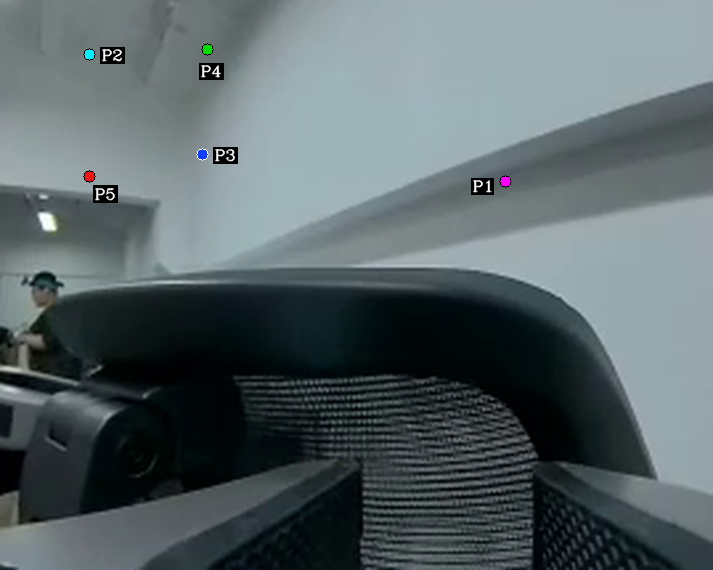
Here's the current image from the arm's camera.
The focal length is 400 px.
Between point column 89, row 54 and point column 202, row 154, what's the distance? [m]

about 1.42 meters

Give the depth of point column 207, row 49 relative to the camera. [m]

about 2.63 meters

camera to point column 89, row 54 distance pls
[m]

about 2.77 meters

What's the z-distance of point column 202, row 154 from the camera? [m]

about 2.78 meters

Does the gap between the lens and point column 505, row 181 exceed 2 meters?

no

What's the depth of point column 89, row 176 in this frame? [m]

about 2.82 meters

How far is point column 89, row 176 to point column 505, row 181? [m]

about 3.11 meters

